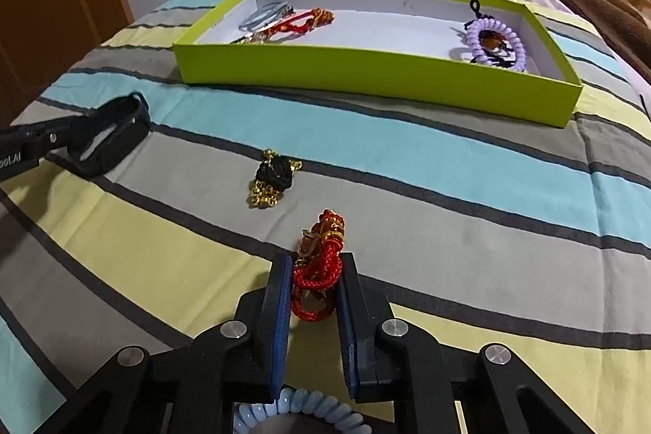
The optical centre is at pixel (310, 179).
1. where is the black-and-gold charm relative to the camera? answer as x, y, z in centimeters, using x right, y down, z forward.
(-1.7, -0.2, 15.8)
